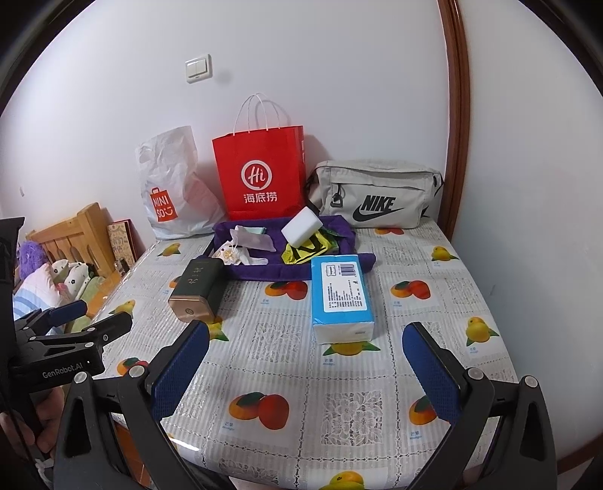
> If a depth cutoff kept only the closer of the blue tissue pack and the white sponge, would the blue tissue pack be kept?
Yes
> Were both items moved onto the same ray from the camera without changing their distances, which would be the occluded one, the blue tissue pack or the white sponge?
The white sponge
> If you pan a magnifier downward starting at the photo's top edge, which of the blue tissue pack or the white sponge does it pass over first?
The white sponge
